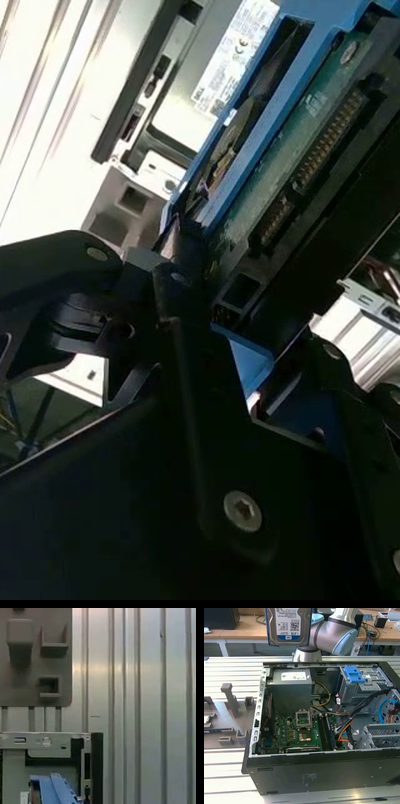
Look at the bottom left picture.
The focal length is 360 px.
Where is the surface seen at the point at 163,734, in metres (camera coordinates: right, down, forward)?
(0.098, 0.043, 0.561)

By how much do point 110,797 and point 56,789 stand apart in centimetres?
37.5

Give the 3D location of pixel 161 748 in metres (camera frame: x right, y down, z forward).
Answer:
(0.094, 0.065, 0.558)

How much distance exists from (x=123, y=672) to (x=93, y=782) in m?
0.241

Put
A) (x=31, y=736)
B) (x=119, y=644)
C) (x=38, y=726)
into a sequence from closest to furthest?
(x=31, y=736) < (x=38, y=726) < (x=119, y=644)

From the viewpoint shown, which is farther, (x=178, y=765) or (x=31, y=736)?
(x=178, y=765)

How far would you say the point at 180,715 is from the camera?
569 millimetres

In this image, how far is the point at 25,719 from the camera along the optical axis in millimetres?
519

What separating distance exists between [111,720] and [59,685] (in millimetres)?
107

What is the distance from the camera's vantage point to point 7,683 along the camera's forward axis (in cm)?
51.3

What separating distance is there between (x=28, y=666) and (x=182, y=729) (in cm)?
25.1

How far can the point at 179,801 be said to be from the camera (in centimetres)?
55.7

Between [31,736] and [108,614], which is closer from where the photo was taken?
[31,736]

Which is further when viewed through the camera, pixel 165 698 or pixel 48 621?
pixel 165 698

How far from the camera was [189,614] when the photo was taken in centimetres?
58.8

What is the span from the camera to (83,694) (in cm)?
54.5

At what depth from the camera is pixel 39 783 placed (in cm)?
19.1

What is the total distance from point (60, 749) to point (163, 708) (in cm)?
25.3

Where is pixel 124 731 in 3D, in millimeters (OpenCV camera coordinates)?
(38, 39, 550)

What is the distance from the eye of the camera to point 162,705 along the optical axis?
0.566 metres

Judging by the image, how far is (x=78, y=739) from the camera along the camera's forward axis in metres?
0.363

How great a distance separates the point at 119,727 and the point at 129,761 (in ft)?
0.176

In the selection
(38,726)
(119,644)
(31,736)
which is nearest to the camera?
(31,736)
